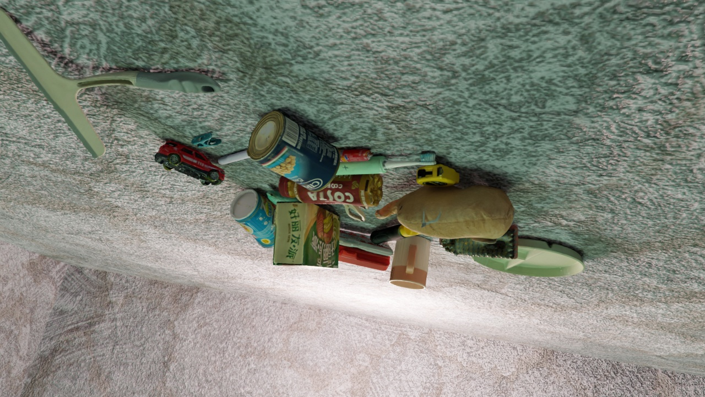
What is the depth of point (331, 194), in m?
0.81
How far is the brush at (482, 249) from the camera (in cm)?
96.4
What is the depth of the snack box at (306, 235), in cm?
97.9
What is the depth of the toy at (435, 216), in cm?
78.2
